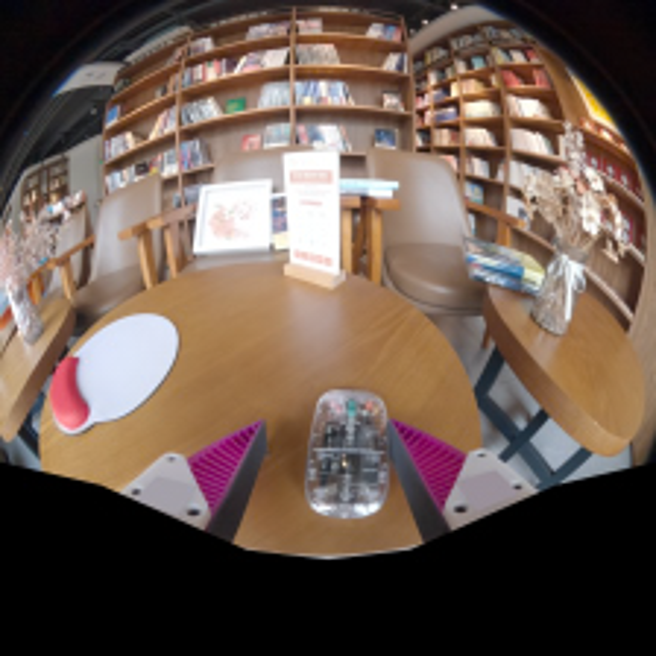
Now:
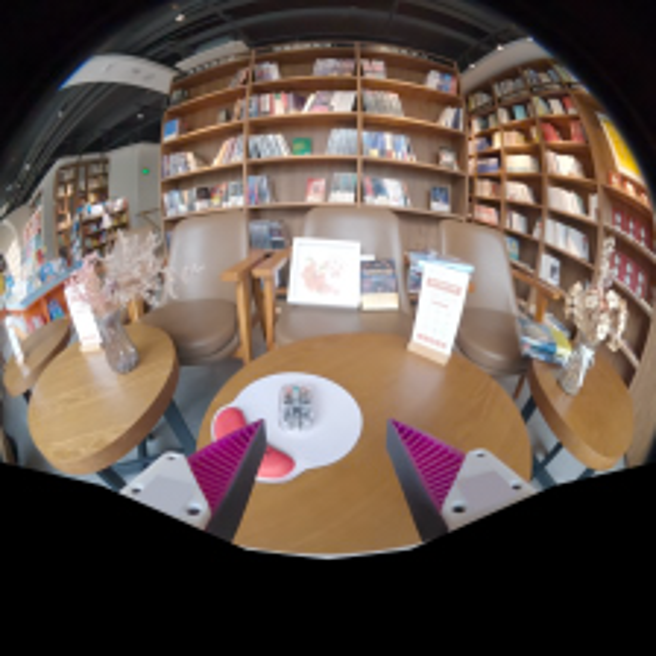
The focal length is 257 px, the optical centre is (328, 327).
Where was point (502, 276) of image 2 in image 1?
[452, 207]
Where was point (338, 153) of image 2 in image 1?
[270, 106]
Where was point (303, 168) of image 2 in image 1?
[237, 127]
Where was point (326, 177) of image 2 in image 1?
[261, 132]
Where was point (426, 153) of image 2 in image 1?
[368, 99]
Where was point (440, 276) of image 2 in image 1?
[306, 166]
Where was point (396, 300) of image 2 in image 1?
hidden
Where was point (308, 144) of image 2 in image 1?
[242, 104]
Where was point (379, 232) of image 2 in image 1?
hidden
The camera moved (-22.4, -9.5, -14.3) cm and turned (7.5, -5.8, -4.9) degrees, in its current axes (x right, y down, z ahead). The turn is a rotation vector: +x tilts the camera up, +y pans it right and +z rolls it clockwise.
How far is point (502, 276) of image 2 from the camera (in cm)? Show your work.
Same point in image 1: (452, 207)
Lens distortion: too large to triangulate
Depth ≈ 109.3 cm
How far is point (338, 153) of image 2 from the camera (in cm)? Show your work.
Same point in image 1: (270, 106)
Lens distortion: too large to triangulate
Depth ≈ 163.3 cm
